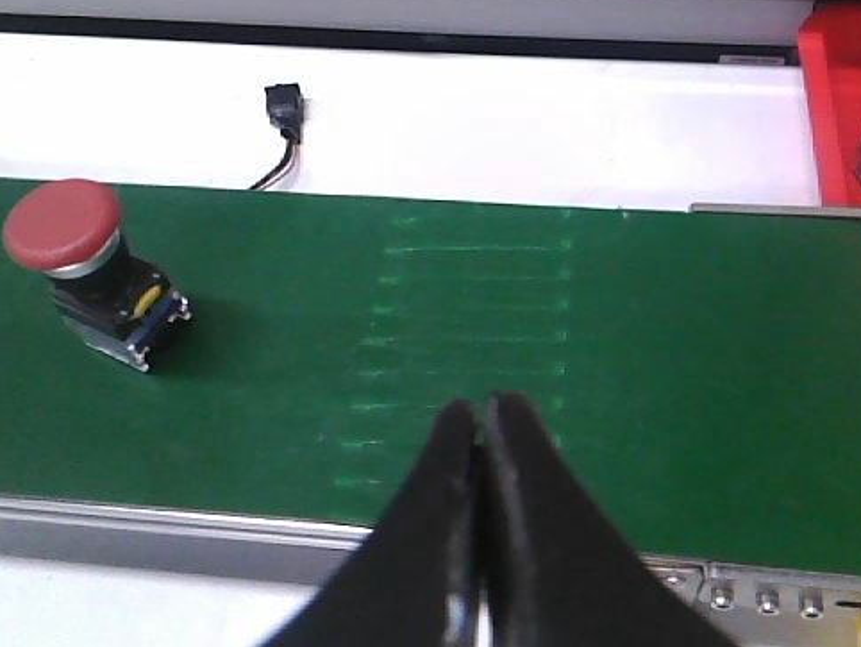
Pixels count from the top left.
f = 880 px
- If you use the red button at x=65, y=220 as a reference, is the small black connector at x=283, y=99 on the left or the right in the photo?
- right
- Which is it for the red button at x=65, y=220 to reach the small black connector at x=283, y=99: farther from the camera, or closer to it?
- farther
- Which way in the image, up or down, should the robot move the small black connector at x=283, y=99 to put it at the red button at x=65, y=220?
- down
